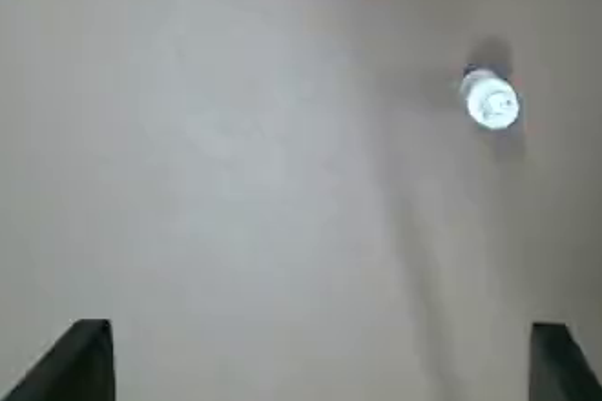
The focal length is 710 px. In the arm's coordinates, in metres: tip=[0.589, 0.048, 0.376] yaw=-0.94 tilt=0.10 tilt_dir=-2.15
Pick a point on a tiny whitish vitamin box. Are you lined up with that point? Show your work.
Tiny whitish vitamin box: pixel (489, 101)
Going straight down, the gripper lands at: (342, 58)
Offset right in the picture ≈ 0.099 m
Offset up in the picture ≈ -0.022 m
Picture right, in the arm's axes = (cos(yaw), sin(yaw)) = (cos(-0.94), sin(-0.94)) = (0.590, -0.808)
Picture up, in the arm's axes = (-sin(yaw), cos(yaw)) = (0.808, 0.590)
Move = offset right × picture right + offset up × picture up = 0.099 × (0.590, -0.808) + (-0.022) × (0.808, 0.590) = (0.041, -0.093) m
New position = tip + move = (0.589, 0.048) + (0.041, -0.093) = (0.630, -0.045) m
Distance to move = √(0.041² + (-0.093)²) = 0.102 m
Lined up (within 0.02 m)? 0.102 ≥ 0.02, so no
